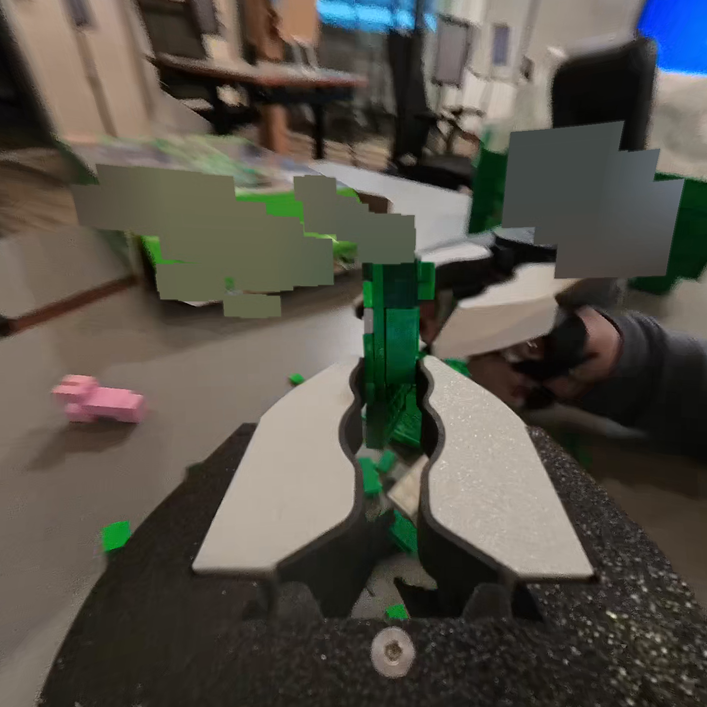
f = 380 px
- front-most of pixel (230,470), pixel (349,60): pixel (230,470)
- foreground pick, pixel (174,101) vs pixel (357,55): pixel (174,101)
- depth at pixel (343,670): 4 centimetres
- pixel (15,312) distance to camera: 34 centimetres
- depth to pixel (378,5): 487 centimetres
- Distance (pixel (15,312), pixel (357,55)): 561 centimetres
